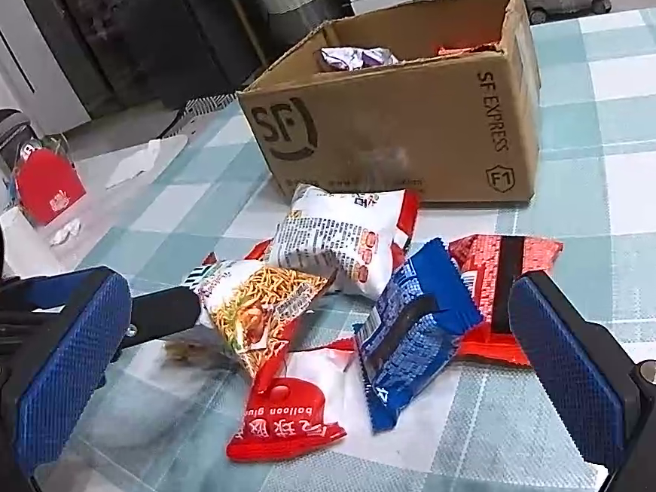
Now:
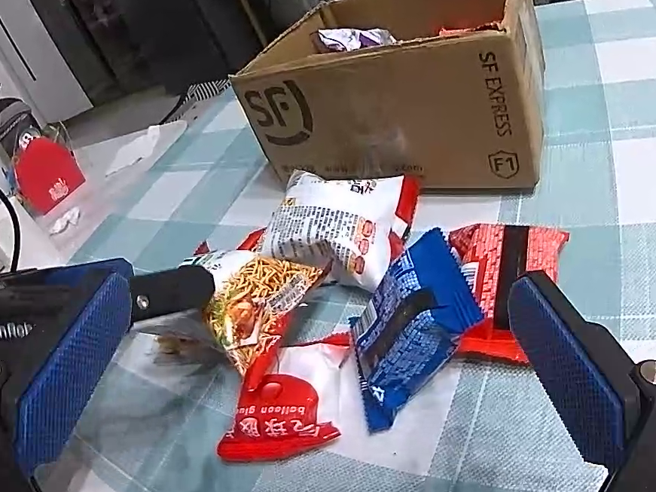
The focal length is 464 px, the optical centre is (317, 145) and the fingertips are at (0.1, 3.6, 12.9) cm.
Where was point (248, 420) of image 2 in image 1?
[257, 421]
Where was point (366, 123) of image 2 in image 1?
[369, 139]
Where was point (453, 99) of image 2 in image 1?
[453, 118]
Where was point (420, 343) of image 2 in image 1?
[423, 345]
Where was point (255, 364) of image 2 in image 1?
[264, 367]
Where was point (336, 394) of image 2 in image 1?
[341, 396]
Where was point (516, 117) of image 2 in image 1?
[512, 134]
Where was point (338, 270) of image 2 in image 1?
[342, 279]
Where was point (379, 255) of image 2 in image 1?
[382, 264]
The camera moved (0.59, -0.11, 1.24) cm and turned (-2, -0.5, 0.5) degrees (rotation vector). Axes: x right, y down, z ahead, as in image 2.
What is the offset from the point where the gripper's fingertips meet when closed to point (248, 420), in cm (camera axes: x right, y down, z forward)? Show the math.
Match in image 1: (257, 421)
Lens distortion: large, but it has little effect on this depth
With the camera's turn undone = (257, 421) rotated by (2, 0.5, -0.5) degrees = (265, 400)
Parallax in y = 400 - 420 = -20 px
Pixels from centre = 400 - 145 = 255 px
Depth = (focal length × move down - pixels from centre × move ahead) / parallax = (464 × (-0.11) - 255 × 1.24) / (-20) = (-51.04 - 316.2) / (-20) = -367.24 / (-20) = 18.4 cm
Right of the camera ≈ -3.1 cm
Down from the camera ≈ 12.6 cm
From the fingertips = (right, down, depth) - fingertips = (-3.1, 12.6, 18.4) - (0.1, 3.6, 12.9) = (-3.2, 9.0, 5.5) cm
Would closing now pinch that exact spot? no
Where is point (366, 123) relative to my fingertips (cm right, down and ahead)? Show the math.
Match in image 1: (369, 139)
Lens distortion: small
With the camera's turn undone = (369, 139) rotated by (2, 0.5, -0.5) degrees = (373, 122)
Parallax in x = 373 - 366 = 7 px, too small to triangulate
Depth ≈ 28.9 cm
Right of the camera = (x - centre x) × depth / focal length = (366 - 317) × 28.9 / 464 = 3.1 cm
Down from the camera = (y - centre y) × depth / focal length = (123 - 145) × 28.9 / 464 = -1.4 cm
From the fingertips = (right, down, depth) - fingertips = (3.1, -1.4, 28.9) - (0.1, 3.6, 12.9) = (3.0, -5.0, 16.0) cm
Would closing now pinch that exact spot? no
